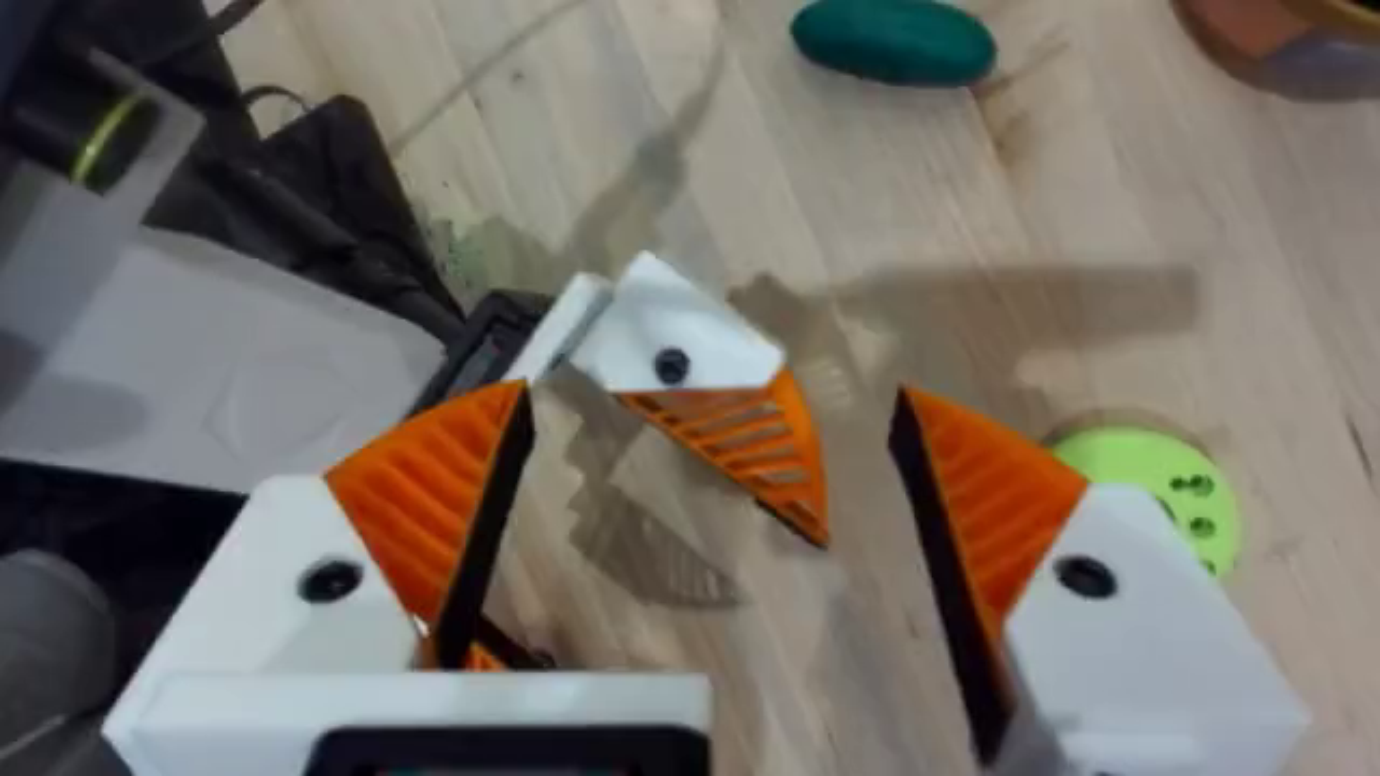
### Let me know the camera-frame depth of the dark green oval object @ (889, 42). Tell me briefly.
Maybe 0.346 m.

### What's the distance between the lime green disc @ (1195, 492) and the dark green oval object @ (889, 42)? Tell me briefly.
Looks like 0.243 m.

